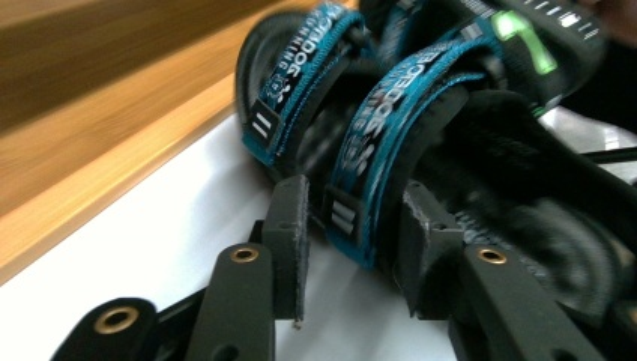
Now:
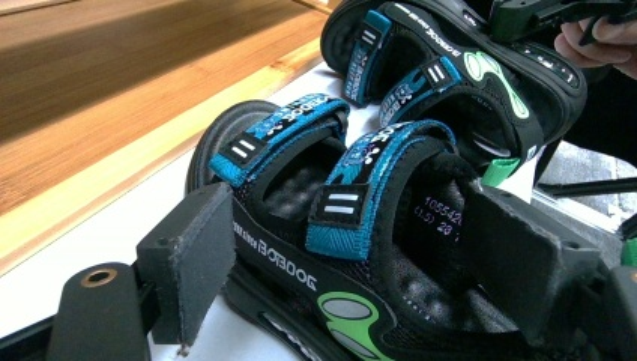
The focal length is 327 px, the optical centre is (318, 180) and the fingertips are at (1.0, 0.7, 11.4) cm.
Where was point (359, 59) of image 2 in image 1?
[398, 20]
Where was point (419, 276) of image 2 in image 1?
[479, 186]
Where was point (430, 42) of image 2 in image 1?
[465, 2]
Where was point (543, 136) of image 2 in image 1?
[562, 88]
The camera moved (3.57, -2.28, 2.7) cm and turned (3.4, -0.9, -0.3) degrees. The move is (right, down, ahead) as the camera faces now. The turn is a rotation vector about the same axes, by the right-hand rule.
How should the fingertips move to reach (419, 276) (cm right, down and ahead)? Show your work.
Same point in image 1: (479, 186)
Lens distortion: small
With the camera's turn undone = (479, 186) rotated by (-3.4, 0.9, 0.3) degrees = (486, 206)
Parallax in y = 206 - 276 = -70 px
Pixels from centre = 206 - 180 = 26 px
Depth = (focal length * move down - pixels from centre * move ahead) / parallax = (327 * (-2.28) - 26 * 2.7) / (-70) = (-745.56 - 70.2) / (-70) = -815.76 / (-70) = 11.7 cm
Right of the camera = (x - centre x) * depth / focal length = (419 - 318) * 11.7 / 327 = 3.6 cm
Down from the camera = (y - centre y) * depth / focal length = (276 - 180) * 11.7 / 327 = 3.4 cm
From the fingertips = (right, down, depth) - fingertips = (3.6, 3.4, 11.7) - (1.0, 0.7, 11.4) = (2.6, 2.7, 0.3) cm
Between the fingers? no
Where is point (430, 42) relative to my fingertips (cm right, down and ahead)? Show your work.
Same point in image 1: (465, 2)
Lens distortion: small
With the camera's turn undone = (465, 2) rotated by (-3.4, 0.9, 0.3) degrees = (468, 26)
Parallax in x = 468 - 430 = 38 px
Pixels from centre = 468 - 318 = 150 px
Depth = (focal length * move right - pixels from centre * move ahead) / parallax = (327 * 3.57 - 150 * 2.7) / 38 = (1167.39 - 405) / 38 = 762.39 / 38 = 20.1 cm
Right of the camera = (x - centre x) * depth / focal length = (430 - 318) * 20.1 / 327 = 6.9 cm
Down from the camera = (y - centre y) * depth / focal length = (42 - 180) * 20.1 / 327 = -8.5 cm
From the fingertips = (right, down, depth) - fingertips = (6.9, -8.5, 20.1) - (1.0, 0.7, 11.4) = (5.9, -9.2, 8.7) cm
Between the fingers? no
